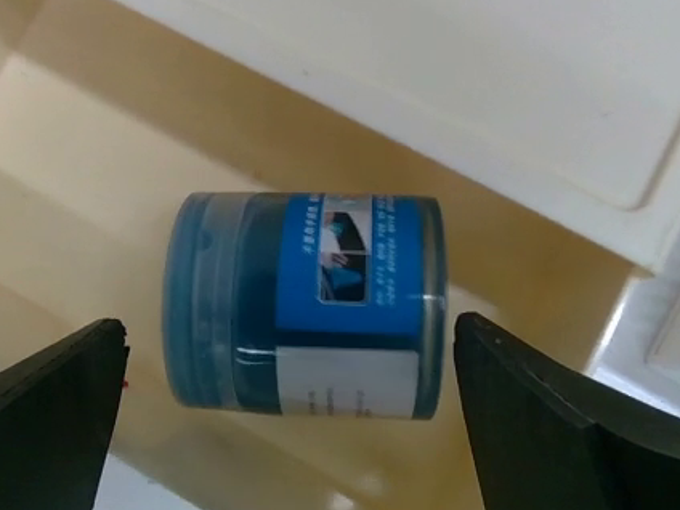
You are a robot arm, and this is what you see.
Q: Say the depth of pixel column 594, row 145.
A: Approx. 14.9cm
Q: Say the depth of pixel column 587, row 255.
A: Approx. 16.3cm
Q: Say the depth of pixel column 186, row 113.
A: Approx. 24.2cm
Q: Say the depth of pixel column 404, row 408.
A: Approx. 15.7cm
Q: Say the depth of pixel column 497, row 260.
A: Approx. 22.1cm
Q: Say the depth of pixel column 504, row 350.
A: Approx. 11.7cm
Q: Does pixel column 283, row 295 sit beyond the 8cm mark from the camera?
A: Yes
Q: Distance, pixel column 504, row 350 to pixel column 594, row 145?
A: Approx. 6.1cm
